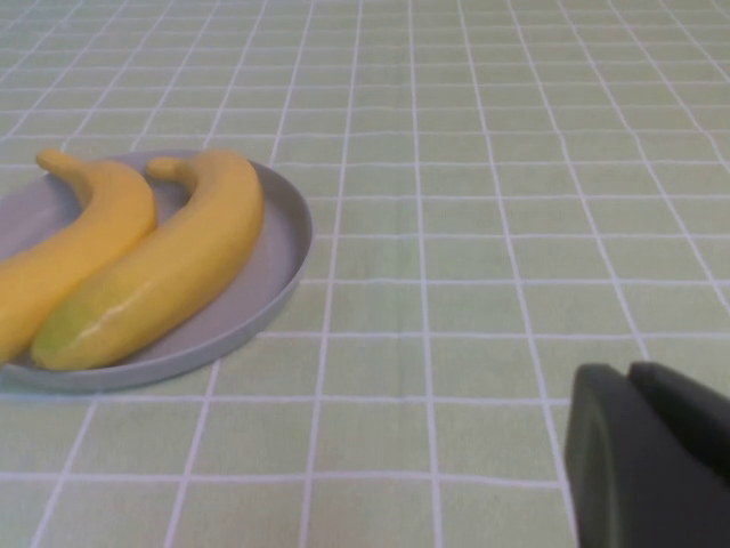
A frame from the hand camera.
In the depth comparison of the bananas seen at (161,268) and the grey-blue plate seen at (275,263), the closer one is the bananas.
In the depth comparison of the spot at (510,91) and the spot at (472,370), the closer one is the spot at (472,370).
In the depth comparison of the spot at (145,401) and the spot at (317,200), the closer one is the spot at (145,401).
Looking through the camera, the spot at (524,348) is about 324 mm away.
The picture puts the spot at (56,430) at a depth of 296 mm.
